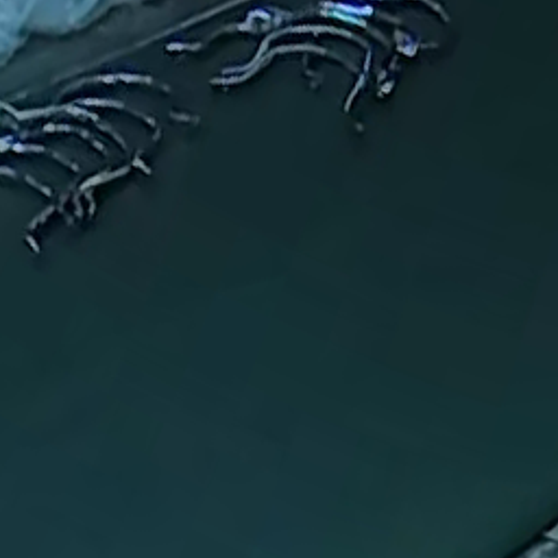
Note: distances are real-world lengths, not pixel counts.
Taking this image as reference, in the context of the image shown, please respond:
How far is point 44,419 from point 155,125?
247 millimetres

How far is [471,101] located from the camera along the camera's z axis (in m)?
0.983

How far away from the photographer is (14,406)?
27.38 inches

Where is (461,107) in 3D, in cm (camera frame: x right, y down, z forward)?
(13.7, -12.8, 99.0)

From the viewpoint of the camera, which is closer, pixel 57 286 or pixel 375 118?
pixel 57 286

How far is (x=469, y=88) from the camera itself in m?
0.974

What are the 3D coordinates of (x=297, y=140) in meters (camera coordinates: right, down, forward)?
(0.012, -0.092, 0.883)

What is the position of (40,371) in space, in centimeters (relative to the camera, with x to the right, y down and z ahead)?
(-13.2, 5.1, 73.0)

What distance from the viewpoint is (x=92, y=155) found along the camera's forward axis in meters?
0.844

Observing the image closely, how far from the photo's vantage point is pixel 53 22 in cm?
95.9

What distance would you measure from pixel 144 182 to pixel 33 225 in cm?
8.4

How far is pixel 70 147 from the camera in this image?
2.767 feet

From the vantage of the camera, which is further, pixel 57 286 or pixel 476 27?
pixel 476 27

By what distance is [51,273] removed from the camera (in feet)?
2.553

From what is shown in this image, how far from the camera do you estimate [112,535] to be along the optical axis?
25.47 inches

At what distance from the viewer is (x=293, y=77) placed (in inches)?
34.80

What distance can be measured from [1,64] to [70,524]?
0.406 metres

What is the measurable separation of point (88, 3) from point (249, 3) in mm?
122

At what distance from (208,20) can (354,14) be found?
10.3cm

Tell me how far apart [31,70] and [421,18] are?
278 mm
